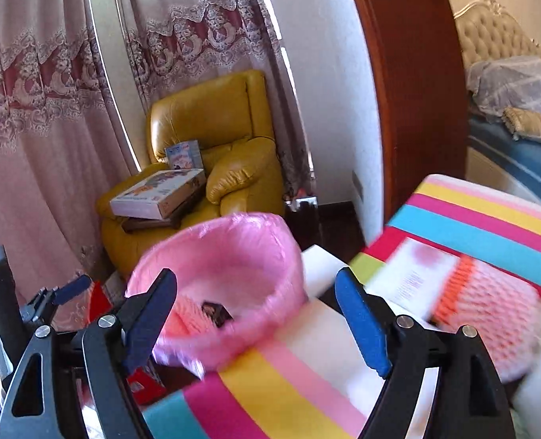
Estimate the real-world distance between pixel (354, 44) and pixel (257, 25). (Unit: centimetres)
93.0 centimeters.
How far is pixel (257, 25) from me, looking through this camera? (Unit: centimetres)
117.5 centimeters.
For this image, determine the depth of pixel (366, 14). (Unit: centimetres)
38.4 centimeters.
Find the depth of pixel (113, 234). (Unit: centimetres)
100.0 centimeters.
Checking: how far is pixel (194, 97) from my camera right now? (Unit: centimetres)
127.9 centimeters.
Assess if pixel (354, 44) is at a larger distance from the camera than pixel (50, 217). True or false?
False.
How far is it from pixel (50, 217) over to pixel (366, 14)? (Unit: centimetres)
133.3 centimeters.
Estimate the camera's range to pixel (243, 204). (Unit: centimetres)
86.4 centimeters.
